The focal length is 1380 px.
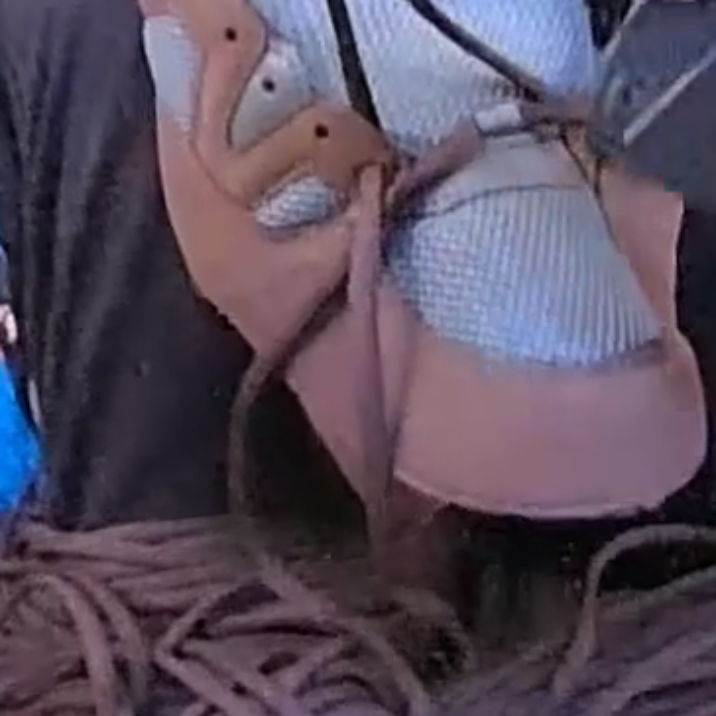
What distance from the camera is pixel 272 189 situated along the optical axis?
31.9cm

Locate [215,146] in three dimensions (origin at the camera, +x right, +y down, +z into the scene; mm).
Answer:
(-33, -49, 326)

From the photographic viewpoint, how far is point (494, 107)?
0.307 m

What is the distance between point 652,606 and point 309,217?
0.531 ft

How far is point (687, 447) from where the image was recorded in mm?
298

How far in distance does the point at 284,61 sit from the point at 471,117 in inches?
1.69

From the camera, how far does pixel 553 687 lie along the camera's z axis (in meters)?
0.380

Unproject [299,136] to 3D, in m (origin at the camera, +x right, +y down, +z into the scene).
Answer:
(-0.013, -0.049, 0.310)

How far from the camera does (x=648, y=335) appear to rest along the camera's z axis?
11.26 inches

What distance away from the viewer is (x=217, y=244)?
0.336 meters

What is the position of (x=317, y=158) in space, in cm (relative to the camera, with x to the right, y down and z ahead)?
(-0.9, -4.4, 30.9)

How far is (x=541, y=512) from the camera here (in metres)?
0.288

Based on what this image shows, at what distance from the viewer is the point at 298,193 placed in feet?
1.035

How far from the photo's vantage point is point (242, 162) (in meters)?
0.322
